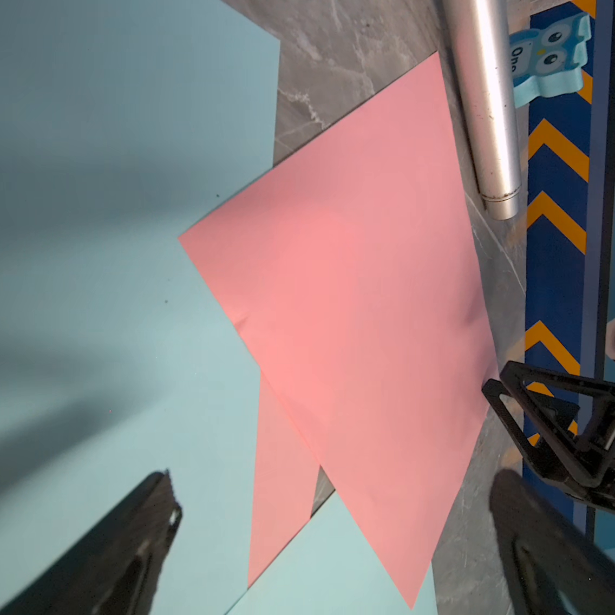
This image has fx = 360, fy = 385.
Question: Is the metal cylinder at (482,67) at a distance of less than 300 millimetres from the tips of the gripper fingers? (Y/N)
Answer: Y.

Question: hmm, the pink paper at (287,464)... left of my hand or right?
Answer: left

Question: Please give the three-axis offset from the jaws to the small blue owl block at (547,54). Use millimeters.
Answer: 149 right, 108 up and 234 forward

Question: how much further forward from the gripper tips to the pink paper at (287,464)
Use millimeters. Leave out the unit.
Answer: 49

